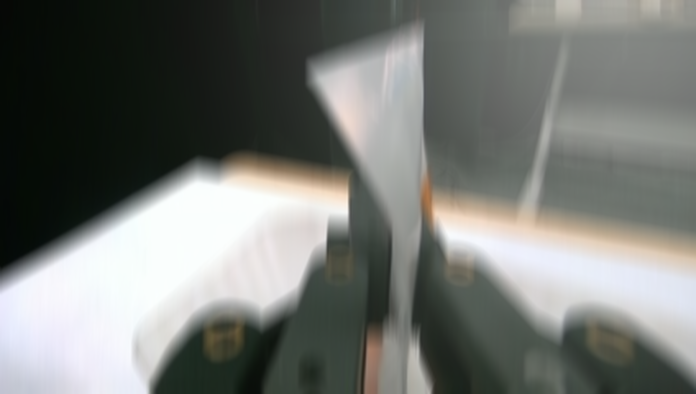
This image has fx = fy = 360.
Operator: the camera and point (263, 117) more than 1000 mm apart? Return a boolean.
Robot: true
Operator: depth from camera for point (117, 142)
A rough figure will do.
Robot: 955 mm from the camera.
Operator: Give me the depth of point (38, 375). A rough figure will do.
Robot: About 263 mm from the camera.
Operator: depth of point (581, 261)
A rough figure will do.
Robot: I'd say 309 mm.
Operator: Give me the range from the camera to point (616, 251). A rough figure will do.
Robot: Looks like 338 mm.
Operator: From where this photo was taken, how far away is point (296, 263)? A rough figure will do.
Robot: Estimated at 245 mm.
